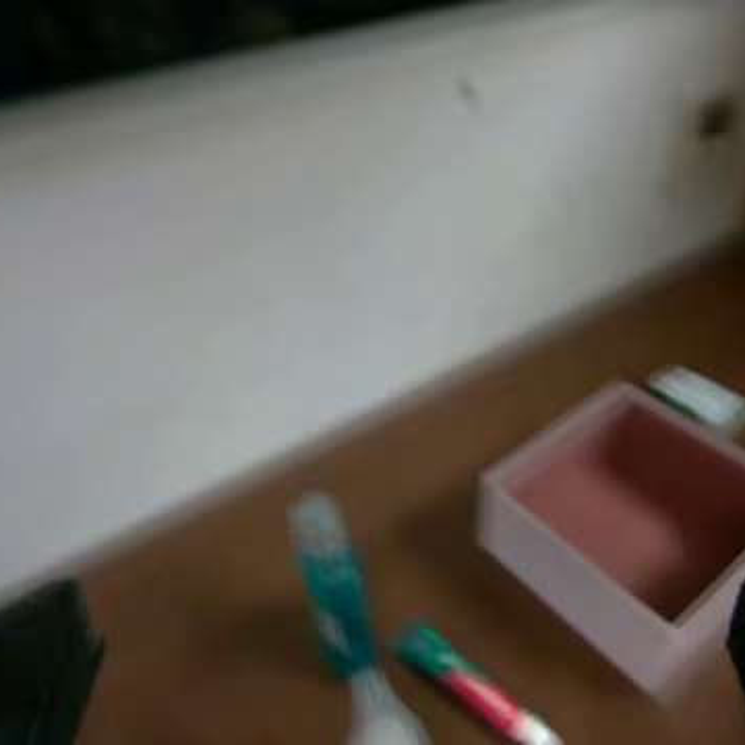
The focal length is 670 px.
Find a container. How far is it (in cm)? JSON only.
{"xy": [636, 514], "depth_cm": 65.5}
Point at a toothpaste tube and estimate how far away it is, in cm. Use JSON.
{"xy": [425, 650], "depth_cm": 54.4}
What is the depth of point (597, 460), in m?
0.699
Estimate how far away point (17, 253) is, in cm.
48.2
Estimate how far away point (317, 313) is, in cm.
67.0
